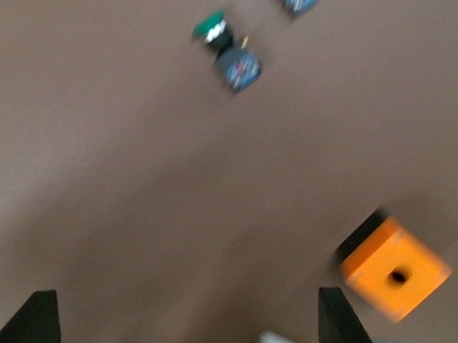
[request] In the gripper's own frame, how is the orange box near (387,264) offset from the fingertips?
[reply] It's 7.5 inches right, 4.3 inches down and 11.3 inches forward in the gripper's frame.
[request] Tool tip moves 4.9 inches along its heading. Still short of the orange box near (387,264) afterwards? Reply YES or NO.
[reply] YES
